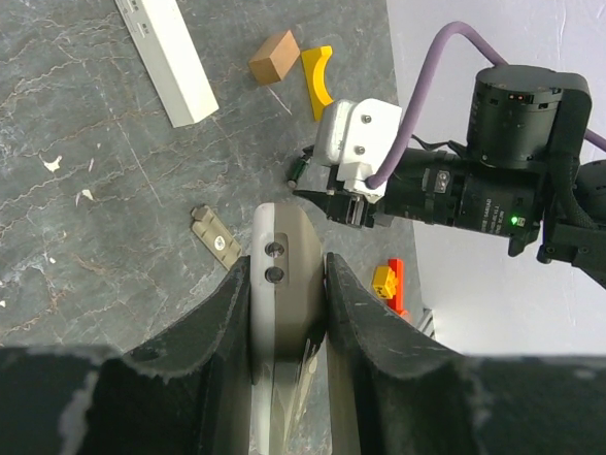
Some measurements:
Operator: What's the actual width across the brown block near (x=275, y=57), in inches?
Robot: 1.2 in
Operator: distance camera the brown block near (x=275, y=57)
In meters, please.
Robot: 0.386 m
